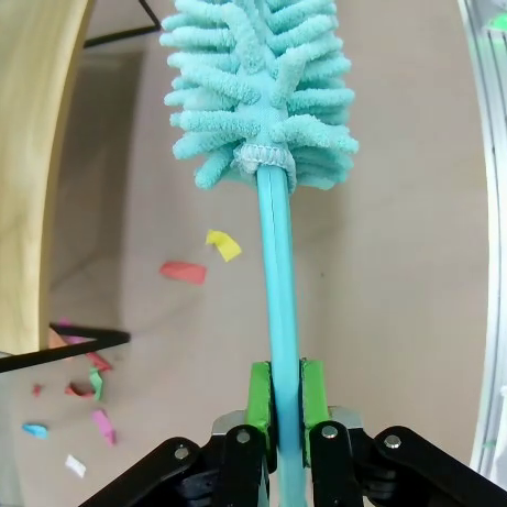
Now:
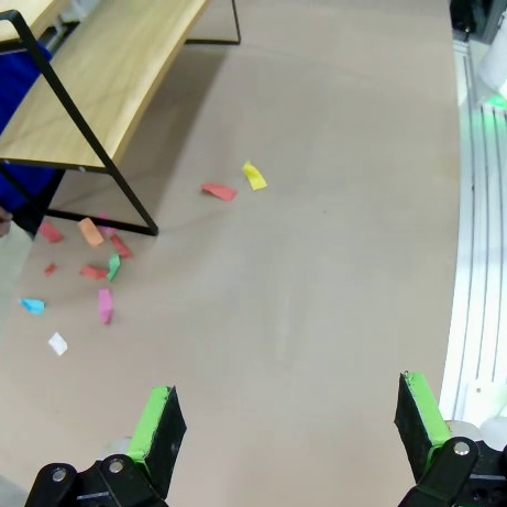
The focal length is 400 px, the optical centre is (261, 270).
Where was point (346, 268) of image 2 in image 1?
[359, 347]
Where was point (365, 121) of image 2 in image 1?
[353, 120]
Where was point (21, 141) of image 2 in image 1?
out of view
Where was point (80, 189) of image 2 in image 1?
hidden
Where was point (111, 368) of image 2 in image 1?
hidden
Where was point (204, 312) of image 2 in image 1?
[208, 422]
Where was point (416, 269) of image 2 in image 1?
[442, 330]
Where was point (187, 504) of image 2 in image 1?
out of view
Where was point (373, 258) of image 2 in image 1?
[389, 327]
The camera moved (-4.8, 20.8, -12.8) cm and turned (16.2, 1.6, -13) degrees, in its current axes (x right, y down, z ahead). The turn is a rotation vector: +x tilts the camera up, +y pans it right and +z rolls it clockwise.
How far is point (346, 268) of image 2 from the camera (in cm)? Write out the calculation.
In image 1: (359, 347)
Lens distortion: small
Without the rotation = (359, 347) rotated by (-16.2, -1.6, 13) degrees = (322, 495)
Parallax in y = 495 - 268 = 227 px
Pixels from centre = 495 - 270 = 225 px
Depth = (focal length * move down - pixels from centre * move ahead) / parallax = (400 * 20.8 - 225 * (-12.8)) / 227 = (8320 - (-2880)) / 227 = 11200 / 227 = 49.3 cm
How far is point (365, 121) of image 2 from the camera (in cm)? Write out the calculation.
In image 1: (353, 120)
Lens distortion: too large to triangulate
Depth by eye: about 56.8 cm
